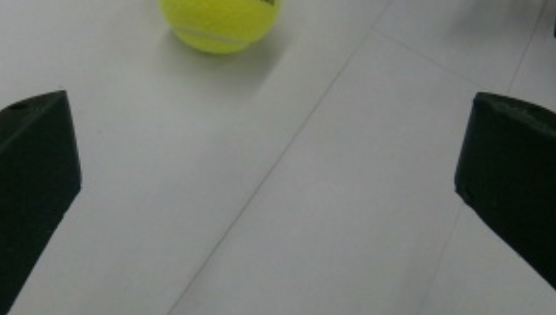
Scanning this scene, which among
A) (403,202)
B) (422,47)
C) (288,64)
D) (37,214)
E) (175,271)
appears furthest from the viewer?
(422,47)

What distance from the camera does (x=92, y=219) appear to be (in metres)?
0.19

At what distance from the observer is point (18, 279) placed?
68 mm

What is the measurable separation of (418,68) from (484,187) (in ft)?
0.65

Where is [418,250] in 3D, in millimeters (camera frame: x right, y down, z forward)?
(69, 46, 212)

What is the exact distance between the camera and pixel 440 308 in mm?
201

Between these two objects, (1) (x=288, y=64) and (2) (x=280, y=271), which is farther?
(1) (x=288, y=64)

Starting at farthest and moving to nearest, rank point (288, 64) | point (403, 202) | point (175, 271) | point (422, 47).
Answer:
point (422, 47)
point (288, 64)
point (403, 202)
point (175, 271)

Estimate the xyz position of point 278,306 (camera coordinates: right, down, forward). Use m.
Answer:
(0.000, 0.066, 0.187)

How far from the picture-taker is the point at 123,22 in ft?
0.81

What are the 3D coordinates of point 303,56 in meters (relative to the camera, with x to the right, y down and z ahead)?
(0.015, -0.062, 0.258)

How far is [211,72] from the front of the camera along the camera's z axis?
0.24m

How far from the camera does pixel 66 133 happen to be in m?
0.08

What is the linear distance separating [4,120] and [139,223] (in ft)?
0.40

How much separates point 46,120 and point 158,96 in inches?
6.03

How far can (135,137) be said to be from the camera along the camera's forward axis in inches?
8.35

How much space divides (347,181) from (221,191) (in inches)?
2.62

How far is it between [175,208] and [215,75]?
0.276ft

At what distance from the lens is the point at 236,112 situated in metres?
0.23

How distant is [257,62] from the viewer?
9.83 inches

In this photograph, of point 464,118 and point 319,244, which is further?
point 464,118

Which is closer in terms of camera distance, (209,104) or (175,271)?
(175,271)

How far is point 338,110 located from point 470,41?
11.7 centimetres
